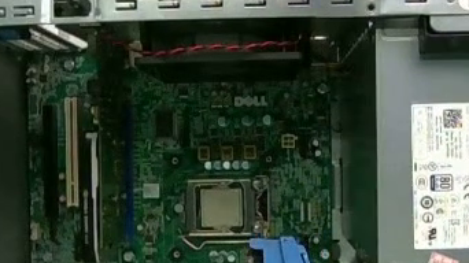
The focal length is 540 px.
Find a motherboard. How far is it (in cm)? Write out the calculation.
Location: (155, 174)
Endpoints: (31, 203), (332, 199)
Span in the image = sqrt((332 - 31)**2 + (203 - 199)**2) = 301 px
True span ~ 24.3 cm
Depth = focal length * true span / span in the image = 540 * 24.3 / 301 = 43.6 cm
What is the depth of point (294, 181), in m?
0.432
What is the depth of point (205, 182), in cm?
43.1
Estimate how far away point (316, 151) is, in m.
0.429
